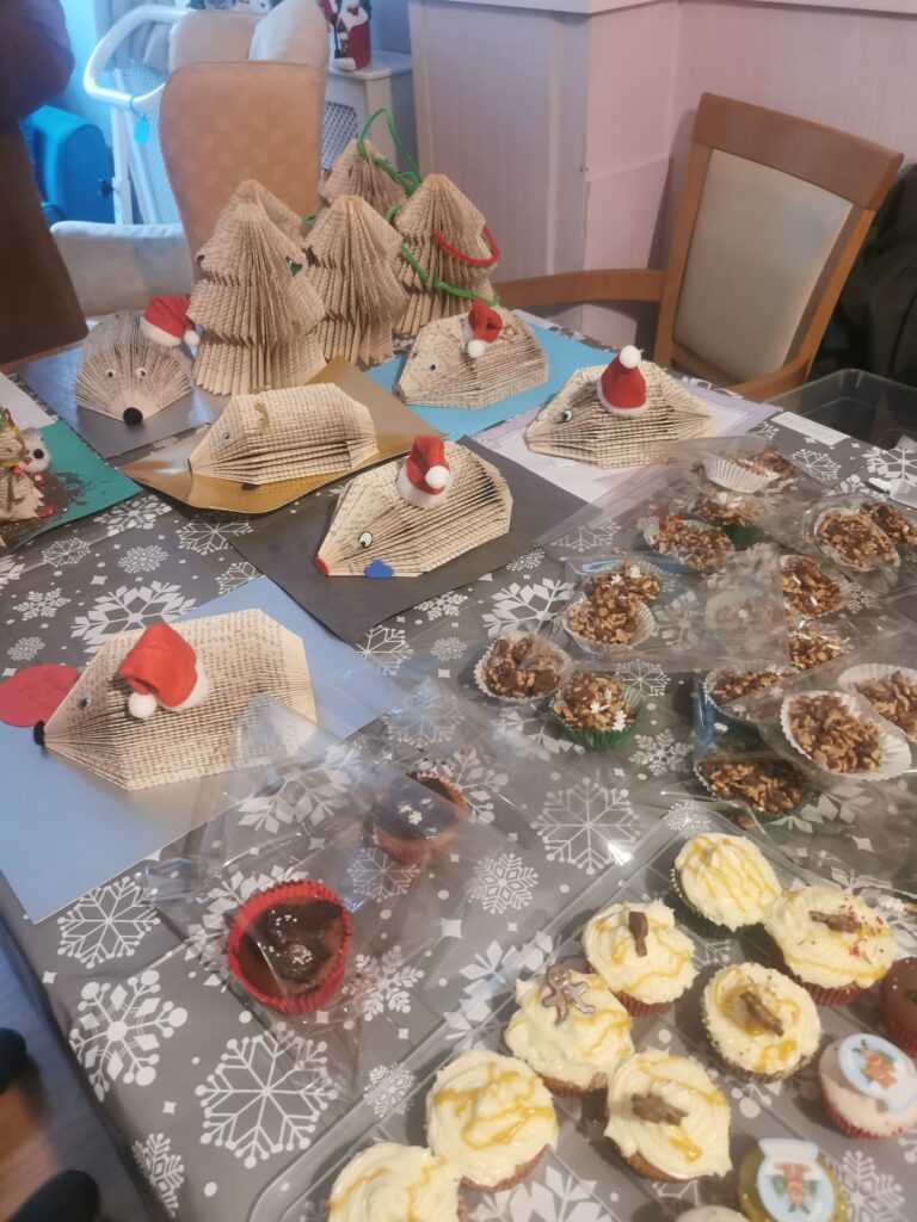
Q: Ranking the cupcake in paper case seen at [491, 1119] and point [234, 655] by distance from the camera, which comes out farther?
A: point [234, 655]
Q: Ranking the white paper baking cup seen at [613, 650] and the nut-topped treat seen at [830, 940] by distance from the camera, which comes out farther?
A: the white paper baking cup
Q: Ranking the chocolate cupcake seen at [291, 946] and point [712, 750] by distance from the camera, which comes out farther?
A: point [712, 750]
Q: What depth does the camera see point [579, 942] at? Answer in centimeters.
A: 67.6 centimeters
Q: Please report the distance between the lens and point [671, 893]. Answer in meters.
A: 0.703 meters
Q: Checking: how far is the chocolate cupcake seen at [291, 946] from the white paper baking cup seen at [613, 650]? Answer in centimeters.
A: 31.5 centimeters
